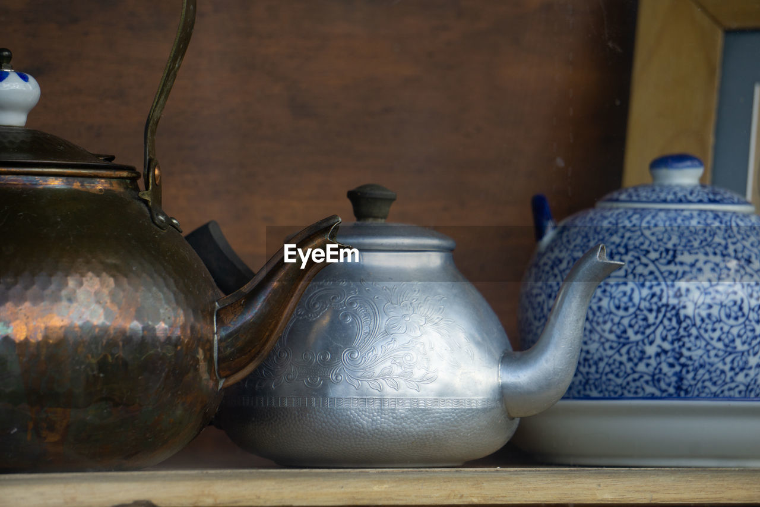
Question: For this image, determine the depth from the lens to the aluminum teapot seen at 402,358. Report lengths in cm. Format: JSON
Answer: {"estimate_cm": 65.6}

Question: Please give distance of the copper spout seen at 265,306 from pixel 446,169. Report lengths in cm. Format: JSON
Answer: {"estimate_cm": 30.2}

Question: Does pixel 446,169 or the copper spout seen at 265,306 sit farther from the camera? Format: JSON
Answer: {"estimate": "pixel 446,169"}

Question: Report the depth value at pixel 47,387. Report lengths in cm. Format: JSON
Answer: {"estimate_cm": 57.8}

